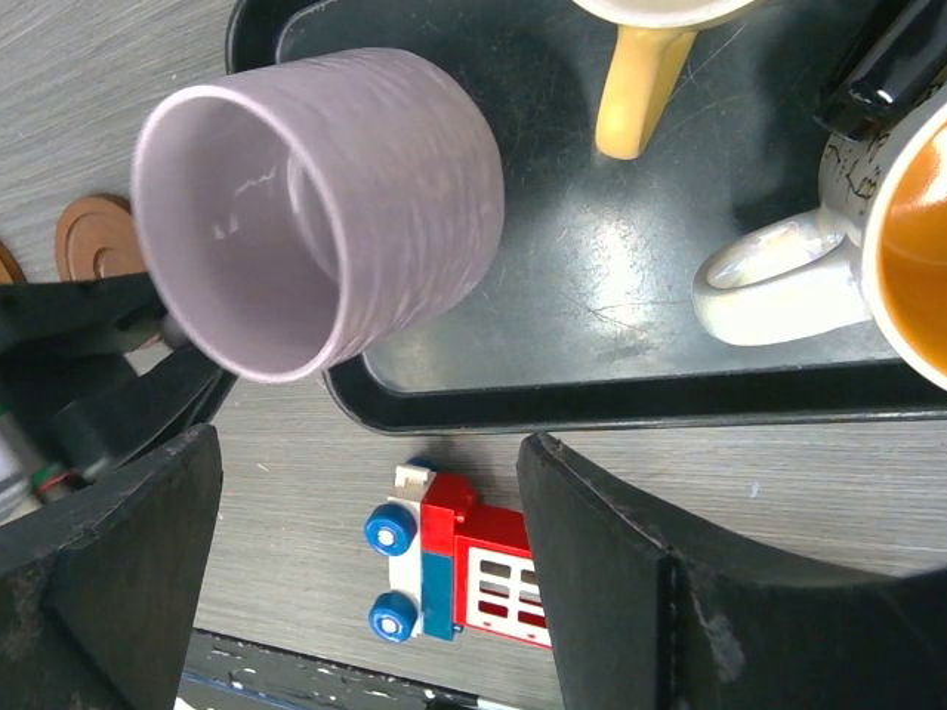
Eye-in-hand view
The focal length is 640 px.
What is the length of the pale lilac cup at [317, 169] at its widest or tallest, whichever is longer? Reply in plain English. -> That's around 126 mm.
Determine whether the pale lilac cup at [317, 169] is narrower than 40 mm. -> No
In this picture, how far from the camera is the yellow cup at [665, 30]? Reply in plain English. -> 175 mm or so.
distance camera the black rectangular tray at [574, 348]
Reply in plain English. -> Roughly 319 mm from the viewpoint.
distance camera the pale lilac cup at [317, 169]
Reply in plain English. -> 164 mm from the camera.
